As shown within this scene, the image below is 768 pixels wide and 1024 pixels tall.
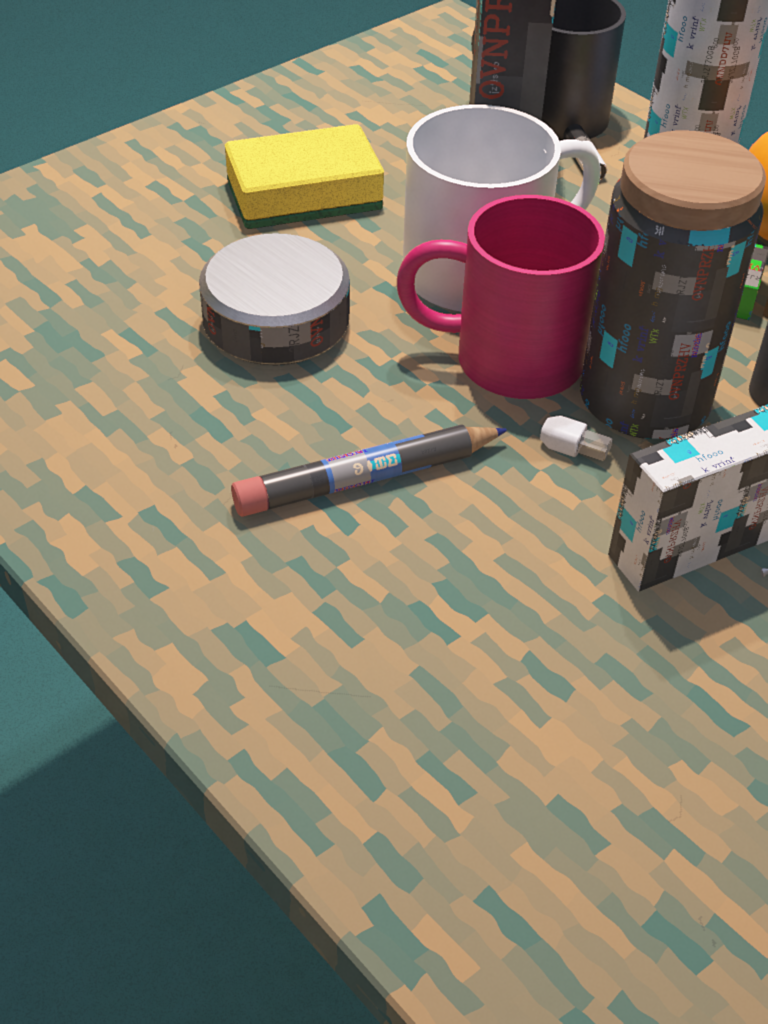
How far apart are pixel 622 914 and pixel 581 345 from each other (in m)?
0.320

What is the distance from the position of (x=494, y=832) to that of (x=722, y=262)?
28.5 cm

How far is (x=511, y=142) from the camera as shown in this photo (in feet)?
2.609

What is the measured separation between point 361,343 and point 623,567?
0.705 feet

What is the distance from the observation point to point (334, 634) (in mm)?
621

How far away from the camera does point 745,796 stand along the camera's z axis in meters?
0.566

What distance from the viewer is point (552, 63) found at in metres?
0.883

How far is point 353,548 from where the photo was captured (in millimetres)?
658

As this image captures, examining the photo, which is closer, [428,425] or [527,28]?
[428,425]

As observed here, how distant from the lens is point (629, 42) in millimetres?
2327

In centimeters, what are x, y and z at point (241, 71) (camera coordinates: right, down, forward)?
(-23.8, -73.5, 223.0)

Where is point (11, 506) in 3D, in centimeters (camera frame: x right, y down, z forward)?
(-18.8, -0.3, 67.3)

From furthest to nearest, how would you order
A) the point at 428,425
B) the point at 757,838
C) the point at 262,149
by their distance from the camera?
the point at 262,149
the point at 428,425
the point at 757,838

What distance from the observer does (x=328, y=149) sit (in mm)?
854

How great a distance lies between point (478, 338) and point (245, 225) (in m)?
0.201

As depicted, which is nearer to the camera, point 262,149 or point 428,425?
point 428,425

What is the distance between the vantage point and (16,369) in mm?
745
